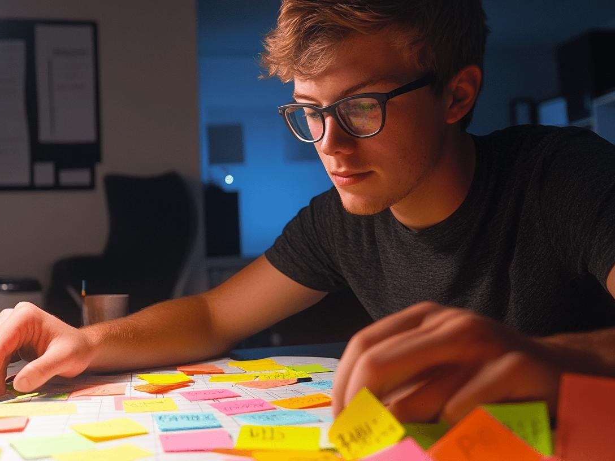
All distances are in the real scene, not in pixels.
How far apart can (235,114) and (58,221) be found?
332 centimetres

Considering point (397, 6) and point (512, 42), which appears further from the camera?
point (512, 42)

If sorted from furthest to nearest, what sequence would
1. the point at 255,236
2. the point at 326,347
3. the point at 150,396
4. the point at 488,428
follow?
1. the point at 255,236
2. the point at 326,347
3. the point at 150,396
4. the point at 488,428

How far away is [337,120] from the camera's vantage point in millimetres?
1000

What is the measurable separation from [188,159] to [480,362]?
2.33 meters

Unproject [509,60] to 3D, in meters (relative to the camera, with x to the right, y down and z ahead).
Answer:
(1.89, -1.60, 6.14)

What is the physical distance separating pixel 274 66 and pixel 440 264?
48cm

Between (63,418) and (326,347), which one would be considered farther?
(326,347)

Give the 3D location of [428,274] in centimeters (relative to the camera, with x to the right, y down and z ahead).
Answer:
(22, 8, 116)

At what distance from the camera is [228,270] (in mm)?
3800

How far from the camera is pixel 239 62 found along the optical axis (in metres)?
5.78

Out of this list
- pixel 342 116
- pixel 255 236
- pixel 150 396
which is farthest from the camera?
pixel 255 236

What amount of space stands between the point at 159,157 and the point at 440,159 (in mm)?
1788

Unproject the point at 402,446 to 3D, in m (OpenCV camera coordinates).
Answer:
(0.07, 0.16, 0.47)

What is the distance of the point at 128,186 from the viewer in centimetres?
264

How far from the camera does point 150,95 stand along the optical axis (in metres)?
2.67

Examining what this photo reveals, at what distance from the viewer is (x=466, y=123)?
1.24 m

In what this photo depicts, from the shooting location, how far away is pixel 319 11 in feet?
3.41

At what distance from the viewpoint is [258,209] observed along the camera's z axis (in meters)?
5.70

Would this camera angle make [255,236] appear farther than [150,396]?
Yes

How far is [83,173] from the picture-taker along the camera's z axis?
103 inches

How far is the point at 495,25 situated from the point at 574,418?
541 cm

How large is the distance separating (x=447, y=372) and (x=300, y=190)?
5283 millimetres
